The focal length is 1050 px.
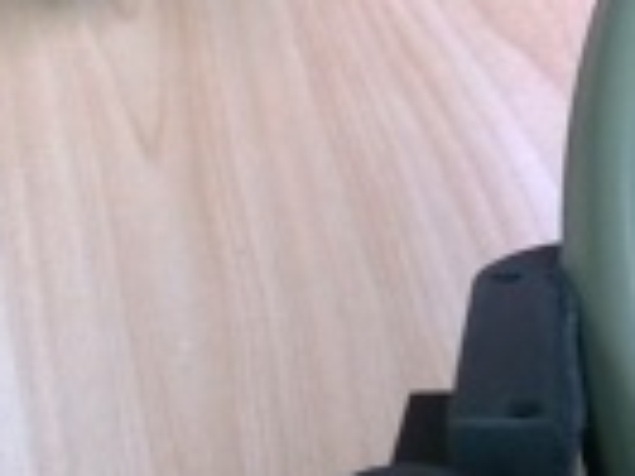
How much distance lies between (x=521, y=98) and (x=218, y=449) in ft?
0.470

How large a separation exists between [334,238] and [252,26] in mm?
77

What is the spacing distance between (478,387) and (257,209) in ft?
0.763

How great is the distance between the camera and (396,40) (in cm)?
33.9

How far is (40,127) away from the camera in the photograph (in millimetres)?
319

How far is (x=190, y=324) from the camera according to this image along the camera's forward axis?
11.56 inches

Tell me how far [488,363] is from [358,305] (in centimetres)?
21.5

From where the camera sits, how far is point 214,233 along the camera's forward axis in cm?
30.6

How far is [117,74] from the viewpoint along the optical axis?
32.9 cm

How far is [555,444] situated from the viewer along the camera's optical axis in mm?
73

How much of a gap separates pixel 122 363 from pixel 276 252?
0.050 metres

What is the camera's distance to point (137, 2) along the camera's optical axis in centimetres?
34.1

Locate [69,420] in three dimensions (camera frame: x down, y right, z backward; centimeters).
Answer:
(4.6, -5.9, -28.1)

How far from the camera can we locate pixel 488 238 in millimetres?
309

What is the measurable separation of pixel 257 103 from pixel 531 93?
86 mm

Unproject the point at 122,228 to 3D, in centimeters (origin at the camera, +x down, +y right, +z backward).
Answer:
(-0.3, -5.1, -30.6)

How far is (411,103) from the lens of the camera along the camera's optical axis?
0.329 metres

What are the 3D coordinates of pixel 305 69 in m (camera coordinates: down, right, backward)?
(-0.052, -0.002, -0.332)
